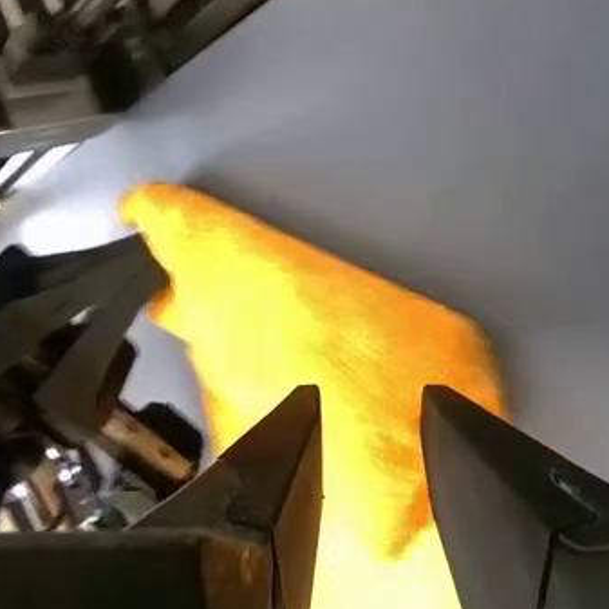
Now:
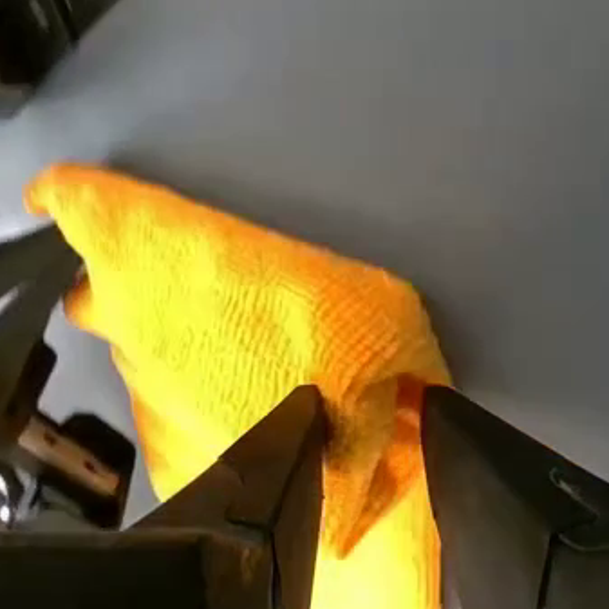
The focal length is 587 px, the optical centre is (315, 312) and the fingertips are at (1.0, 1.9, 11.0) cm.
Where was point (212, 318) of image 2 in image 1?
[280, 332]
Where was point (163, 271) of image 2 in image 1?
[239, 288]
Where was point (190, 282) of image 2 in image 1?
[263, 300]
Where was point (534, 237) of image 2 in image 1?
[587, 286]
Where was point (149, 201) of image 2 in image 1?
[230, 225]
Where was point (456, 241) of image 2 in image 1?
[515, 280]
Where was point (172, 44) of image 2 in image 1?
[259, 88]
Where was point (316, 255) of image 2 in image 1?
[380, 287]
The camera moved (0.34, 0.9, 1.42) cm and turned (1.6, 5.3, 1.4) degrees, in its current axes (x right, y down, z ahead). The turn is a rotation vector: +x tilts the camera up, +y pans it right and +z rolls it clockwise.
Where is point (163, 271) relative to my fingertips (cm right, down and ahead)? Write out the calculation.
In image 1: (239, 288)
Lens distortion: small
With the camera's turn undone = (239, 288) rotated by (-1.6, -5.3, -1.4) degrees = (183, 307)
Shift in y = 307 - 271 = 36 px
Pixels from centre = 307 - 312 = -5 px
Depth = (focal length * move down - pixels from centre * move ahead) / shift = (587 * 0.9 - (-5) * 1.42) / 36 = (528.3 - (-7.1)) / 36 = 535.4 / 36 = 14.9 cm
Right of the camera = (x - centre x) * depth / focal length = (163 - 315) * 14.9 / 587 = -3.9 cm
Down from the camera = (y - centre y) * depth / focal length = (271 - 312) * 14.9 / 587 = -1.0 cm
Offset = (right, down, depth) - fingertips = (-3.9, -1.0, 14.9) - (1.0, 1.9, 11.0) = (-4.9, -2.9, 3.9) cm
Would closing now pinch that exact spot? no
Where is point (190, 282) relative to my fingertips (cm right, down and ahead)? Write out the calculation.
In image 1: (263, 300)
Lens distortion: small
With the camera's turn undone = (263, 300) rotated by (-1.6, -5.3, -1.4) degrees = (208, 318)
Shift in y = 318 - 282 = 36 px
Pixels from centre = 318 - 312 = 6 px
Depth = (focal length * move down - pixels from centre * move ahead) / shift = (587 * 0.9 - 6 * 1.42) / 36 = (528.3 - 8.52) / 36 = 519.78 / 36 = 14.4 cm
Right of the camera = (x - centre x) * depth / focal length = (190 - 315) * 14.4 / 587 = -3.1 cm
Down from the camera = (y - centre y) * depth / focal length = (282 - 312) * 14.4 / 587 = -0.7 cm
Offset = (right, down, depth) - fingertips = (-3.1, -0.7, 14.4) - (1.0, 1.9, 11.0) = (-4.1, -2.6, 3.4) cm
Would closing now pinch that exact spot? no
